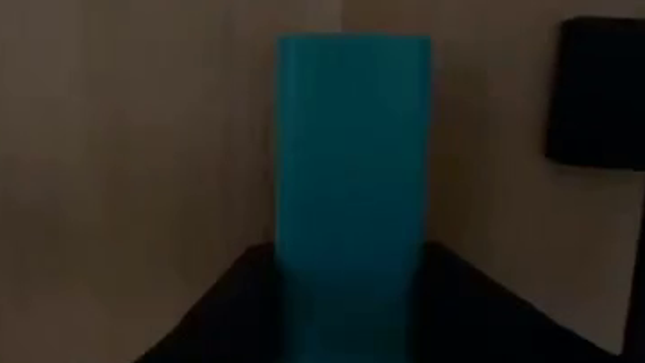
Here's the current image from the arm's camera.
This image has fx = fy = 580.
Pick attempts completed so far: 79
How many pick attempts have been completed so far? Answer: 79 pick attempts
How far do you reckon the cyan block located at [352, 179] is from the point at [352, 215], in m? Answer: 0.006
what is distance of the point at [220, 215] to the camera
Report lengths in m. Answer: 0.104
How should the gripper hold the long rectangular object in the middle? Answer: Grip it gently by its sides
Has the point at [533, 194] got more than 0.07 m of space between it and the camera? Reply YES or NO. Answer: YES.
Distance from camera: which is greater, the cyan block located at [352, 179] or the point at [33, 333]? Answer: point at [33, 333]
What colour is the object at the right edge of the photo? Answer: The object at the right edge is black.
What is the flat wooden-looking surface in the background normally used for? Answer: Resting things on
